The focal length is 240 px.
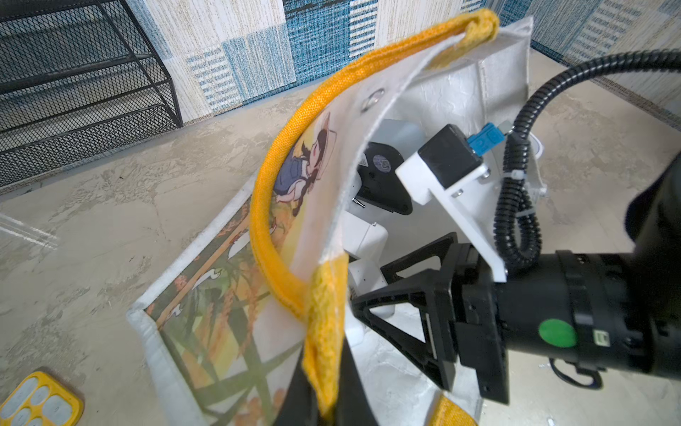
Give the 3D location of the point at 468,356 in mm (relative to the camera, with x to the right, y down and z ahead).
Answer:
(79, 80, 135)

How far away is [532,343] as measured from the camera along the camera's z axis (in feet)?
0.418

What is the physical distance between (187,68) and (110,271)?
34.0 centimetres

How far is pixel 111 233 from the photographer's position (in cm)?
36.9

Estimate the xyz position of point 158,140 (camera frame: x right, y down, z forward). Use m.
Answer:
(-0.339, -0.121, 0.470)

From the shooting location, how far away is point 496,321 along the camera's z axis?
12.9 cm

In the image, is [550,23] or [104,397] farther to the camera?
[550,23]

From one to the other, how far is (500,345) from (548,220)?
31.2 centimetres

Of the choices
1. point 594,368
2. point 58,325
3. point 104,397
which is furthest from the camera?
point 58,325

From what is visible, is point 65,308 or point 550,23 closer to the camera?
point 65,308

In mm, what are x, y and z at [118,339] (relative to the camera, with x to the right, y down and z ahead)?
(-260, 154, 293)

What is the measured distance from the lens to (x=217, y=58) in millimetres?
445

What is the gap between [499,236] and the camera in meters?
0.127

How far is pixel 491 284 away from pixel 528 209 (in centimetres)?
4.3

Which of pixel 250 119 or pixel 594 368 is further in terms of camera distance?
pixel 250 119

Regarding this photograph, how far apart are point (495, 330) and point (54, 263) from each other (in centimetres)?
53.9

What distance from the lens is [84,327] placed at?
0.302 metres

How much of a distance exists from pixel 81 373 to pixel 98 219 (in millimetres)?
212

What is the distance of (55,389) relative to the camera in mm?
263

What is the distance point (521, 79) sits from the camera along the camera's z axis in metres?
0.160

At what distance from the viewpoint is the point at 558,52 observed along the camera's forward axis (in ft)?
1.913

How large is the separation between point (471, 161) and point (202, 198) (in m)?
0.391

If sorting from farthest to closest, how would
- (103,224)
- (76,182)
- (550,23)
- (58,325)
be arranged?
1. (550,23)
2. (76,182)
3. (103,224)
4. (58,325)
